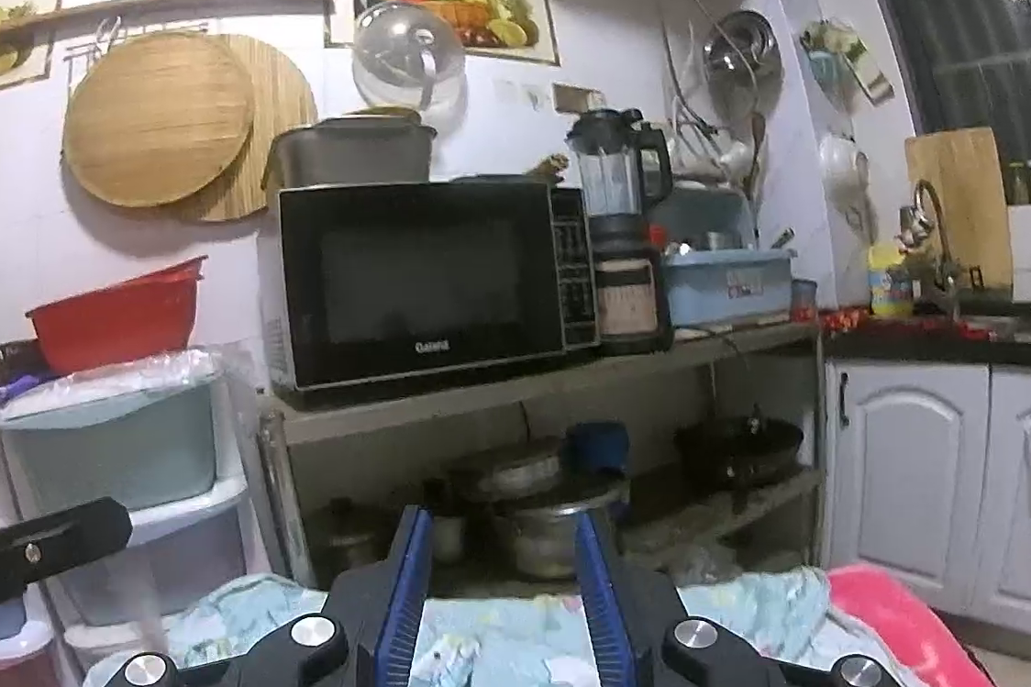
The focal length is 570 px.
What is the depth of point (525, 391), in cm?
79.4
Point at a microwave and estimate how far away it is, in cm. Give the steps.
Position in the image: (382, 279)
Edge pixels: (421, 182), (433, 374)
Size in pixels = sqrt((433 - 421)^2 + (374 - 182)^2) = 192 px
Real size ≈ 26.1 cm
Depth = focal length * real size / size in pixels = 570 * 26.1 / 192 = 77.5 cm
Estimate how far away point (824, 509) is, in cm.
122.8
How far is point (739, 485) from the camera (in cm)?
114.0
